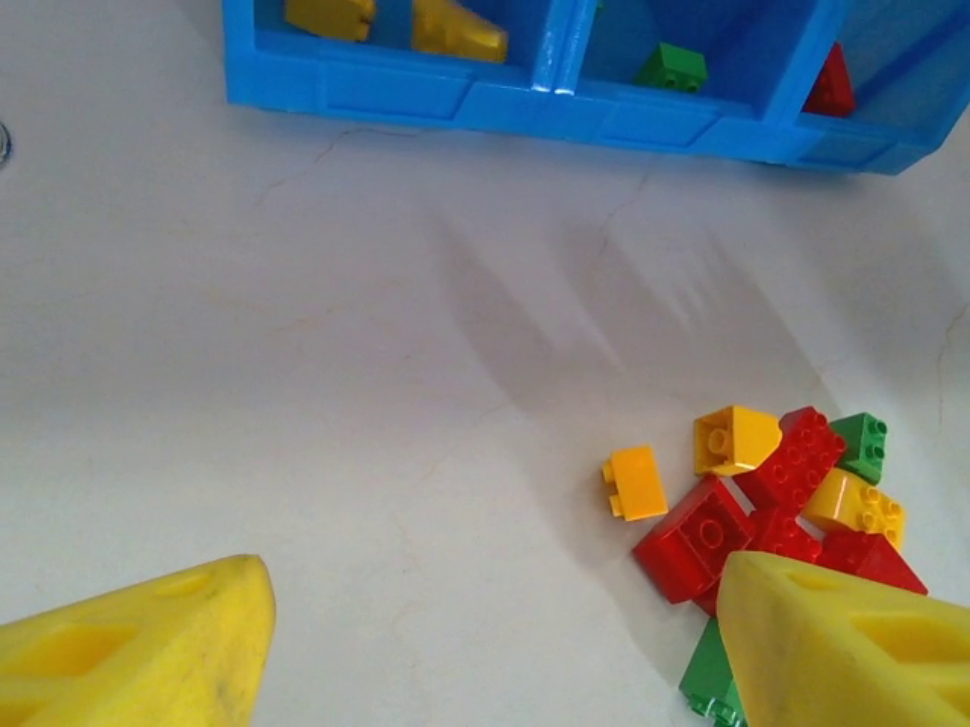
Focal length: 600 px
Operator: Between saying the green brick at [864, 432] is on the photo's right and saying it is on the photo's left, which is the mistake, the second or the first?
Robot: The second
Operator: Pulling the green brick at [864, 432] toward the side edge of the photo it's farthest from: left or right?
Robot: Left
